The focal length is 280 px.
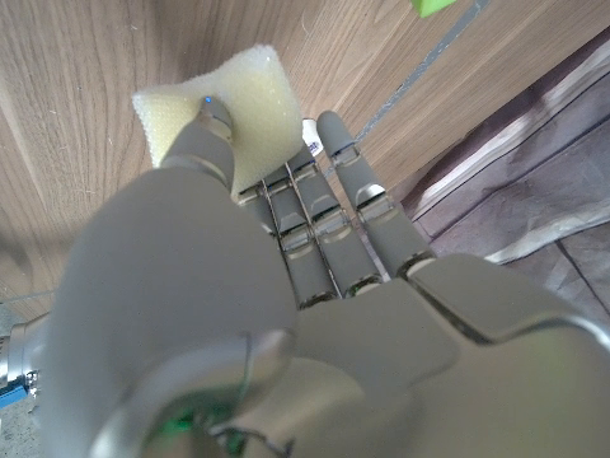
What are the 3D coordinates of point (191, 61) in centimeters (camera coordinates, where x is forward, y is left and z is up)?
(21.5, 8.6, 11.6)

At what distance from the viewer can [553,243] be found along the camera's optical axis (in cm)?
45.9

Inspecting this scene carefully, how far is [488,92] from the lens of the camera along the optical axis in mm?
432

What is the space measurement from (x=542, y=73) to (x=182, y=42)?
1.675 feet

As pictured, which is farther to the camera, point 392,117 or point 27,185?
point 392,117

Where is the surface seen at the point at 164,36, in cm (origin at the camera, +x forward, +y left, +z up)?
(19.3, 9.5, 12.0)

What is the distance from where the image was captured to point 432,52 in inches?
12.14

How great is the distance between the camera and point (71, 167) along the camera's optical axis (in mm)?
262

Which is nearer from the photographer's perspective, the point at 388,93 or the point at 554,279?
the point at 388,93

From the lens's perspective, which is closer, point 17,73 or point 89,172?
point 17,73

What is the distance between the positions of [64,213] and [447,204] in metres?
0.623

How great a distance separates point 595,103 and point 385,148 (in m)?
0.292

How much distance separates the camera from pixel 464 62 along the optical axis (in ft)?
1.128

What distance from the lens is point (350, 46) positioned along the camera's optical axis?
260 millimetres

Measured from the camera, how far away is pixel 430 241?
1.969ft

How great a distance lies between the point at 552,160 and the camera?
474 millimetres

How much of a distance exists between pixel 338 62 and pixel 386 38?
0.048 m

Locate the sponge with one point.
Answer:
(259,107)
